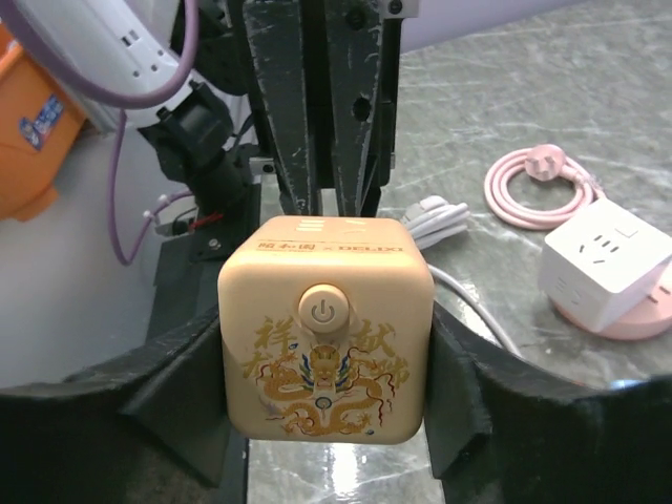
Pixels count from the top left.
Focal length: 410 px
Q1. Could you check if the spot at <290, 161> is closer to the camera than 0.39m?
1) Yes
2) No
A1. 1)

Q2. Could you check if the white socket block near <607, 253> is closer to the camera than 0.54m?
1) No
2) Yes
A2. 2)

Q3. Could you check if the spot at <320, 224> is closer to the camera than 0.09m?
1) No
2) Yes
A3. 1)

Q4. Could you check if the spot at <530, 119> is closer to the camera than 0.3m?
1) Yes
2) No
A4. 2)

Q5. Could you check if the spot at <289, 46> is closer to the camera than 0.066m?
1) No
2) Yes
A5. 1)

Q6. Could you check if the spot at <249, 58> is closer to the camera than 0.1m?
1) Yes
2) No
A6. 2)

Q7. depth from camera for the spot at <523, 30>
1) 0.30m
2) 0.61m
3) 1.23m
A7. 2)

